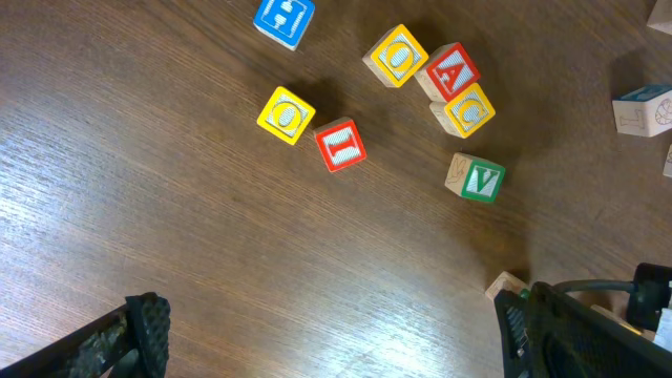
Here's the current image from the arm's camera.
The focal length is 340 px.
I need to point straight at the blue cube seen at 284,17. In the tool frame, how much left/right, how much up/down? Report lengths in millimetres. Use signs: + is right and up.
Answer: (-33, 76)
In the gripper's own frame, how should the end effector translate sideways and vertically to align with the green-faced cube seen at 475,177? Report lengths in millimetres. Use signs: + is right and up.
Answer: (107, -35)
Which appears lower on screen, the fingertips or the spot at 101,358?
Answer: the spot at 101,358
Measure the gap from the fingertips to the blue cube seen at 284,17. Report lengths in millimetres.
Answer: 191
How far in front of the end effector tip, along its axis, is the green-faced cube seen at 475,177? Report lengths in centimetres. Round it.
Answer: 17
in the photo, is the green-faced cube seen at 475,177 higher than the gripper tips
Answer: yes
